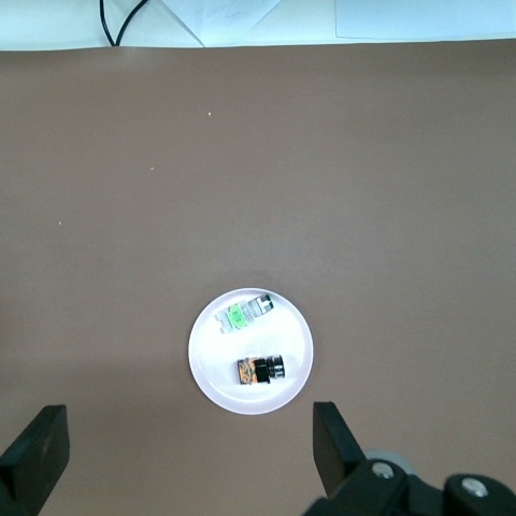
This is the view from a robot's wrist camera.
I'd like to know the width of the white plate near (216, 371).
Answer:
0.185 metres
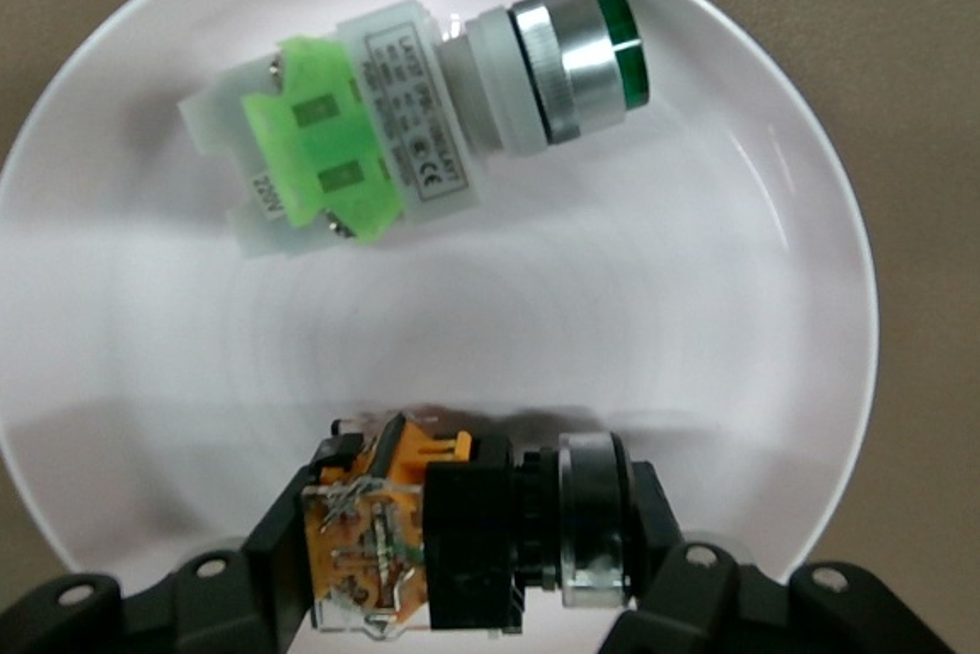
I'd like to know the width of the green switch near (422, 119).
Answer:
0.036 metres
